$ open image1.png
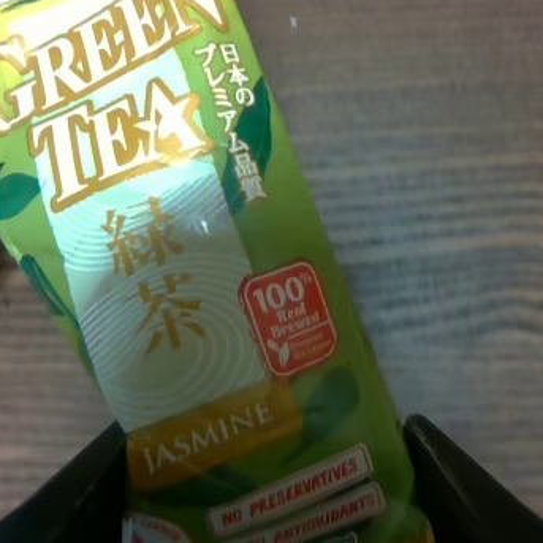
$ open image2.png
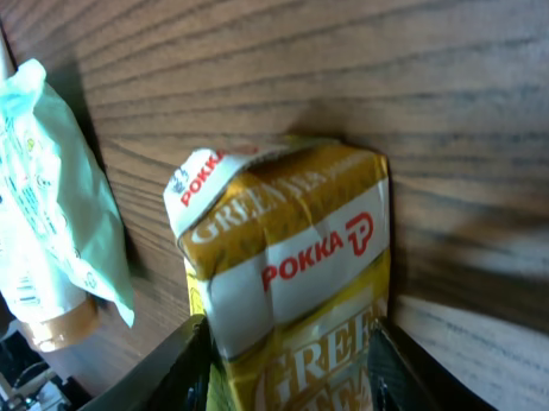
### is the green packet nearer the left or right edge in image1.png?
Left.

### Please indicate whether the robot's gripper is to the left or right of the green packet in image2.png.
Right.

